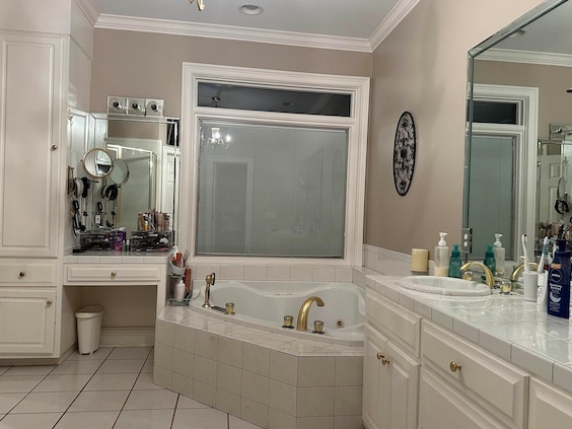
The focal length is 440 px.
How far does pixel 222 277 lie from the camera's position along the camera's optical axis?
11.9ft

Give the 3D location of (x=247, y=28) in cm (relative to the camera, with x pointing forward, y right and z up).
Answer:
(362, -31, 152)

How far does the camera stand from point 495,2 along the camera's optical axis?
208 cm

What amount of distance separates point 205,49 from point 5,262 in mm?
2190

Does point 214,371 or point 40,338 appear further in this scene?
point 40,338

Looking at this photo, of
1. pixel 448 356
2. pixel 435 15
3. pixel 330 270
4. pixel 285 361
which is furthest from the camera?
pixel 330 270

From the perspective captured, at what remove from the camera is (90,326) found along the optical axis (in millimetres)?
3356

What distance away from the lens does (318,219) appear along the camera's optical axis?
392 centimetres

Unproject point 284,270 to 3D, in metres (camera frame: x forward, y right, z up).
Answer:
(3.71, -0.01, -0.47)

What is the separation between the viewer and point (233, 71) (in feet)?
12.1

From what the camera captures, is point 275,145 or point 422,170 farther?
point 275,145

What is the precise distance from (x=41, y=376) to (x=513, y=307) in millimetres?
2880

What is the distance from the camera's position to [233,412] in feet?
8.04

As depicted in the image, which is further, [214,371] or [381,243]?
[381,243]

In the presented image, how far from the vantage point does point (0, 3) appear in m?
2.96

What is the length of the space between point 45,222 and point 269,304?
1721mm

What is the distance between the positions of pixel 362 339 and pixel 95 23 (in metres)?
3.12

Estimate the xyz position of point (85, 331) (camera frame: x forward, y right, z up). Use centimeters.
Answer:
(334, -151, -88)

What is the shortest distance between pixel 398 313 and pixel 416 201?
1221mm

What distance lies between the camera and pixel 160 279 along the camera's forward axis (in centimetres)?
321

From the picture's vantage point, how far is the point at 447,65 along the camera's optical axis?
2497 millimetres

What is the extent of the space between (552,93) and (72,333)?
11.2ft

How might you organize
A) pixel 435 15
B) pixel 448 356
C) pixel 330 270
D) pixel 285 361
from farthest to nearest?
1. pixel 330 270
2. pixel 435 15
3. pixel 285 361
4. pixel 448 356
